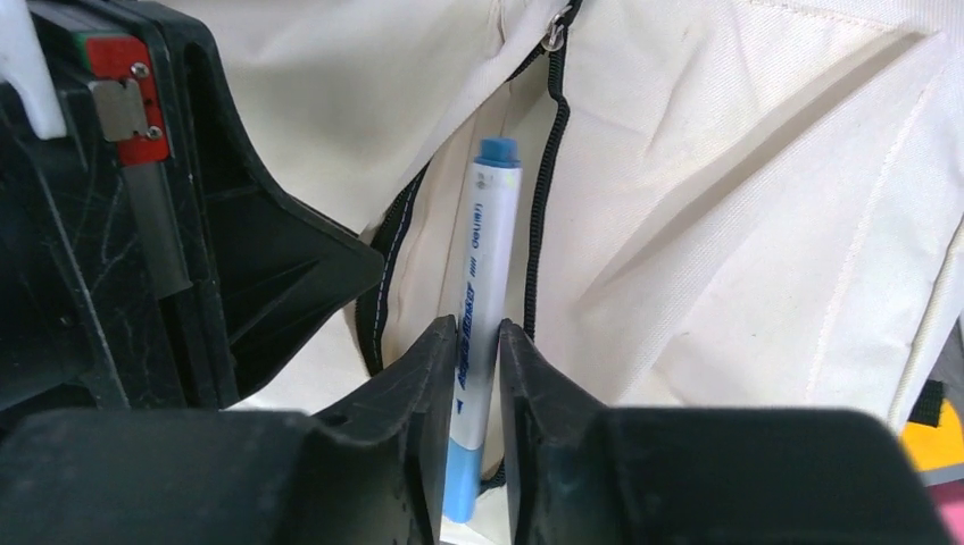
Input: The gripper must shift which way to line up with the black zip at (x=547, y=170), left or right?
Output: right
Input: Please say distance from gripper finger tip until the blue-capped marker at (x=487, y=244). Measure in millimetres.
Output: The fingertips are 30 mm from the blue-capped marker at (x=487, y=244).
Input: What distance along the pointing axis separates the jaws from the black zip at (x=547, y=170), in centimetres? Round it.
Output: It's 6 cm.
